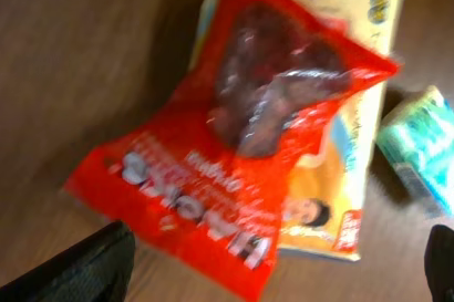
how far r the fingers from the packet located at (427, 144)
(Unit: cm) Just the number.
18
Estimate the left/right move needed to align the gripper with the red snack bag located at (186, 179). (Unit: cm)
left: 4
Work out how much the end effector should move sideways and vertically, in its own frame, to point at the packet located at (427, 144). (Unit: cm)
right: 10, then down: 5
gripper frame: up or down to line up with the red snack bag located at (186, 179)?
down
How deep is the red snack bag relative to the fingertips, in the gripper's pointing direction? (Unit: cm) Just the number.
7
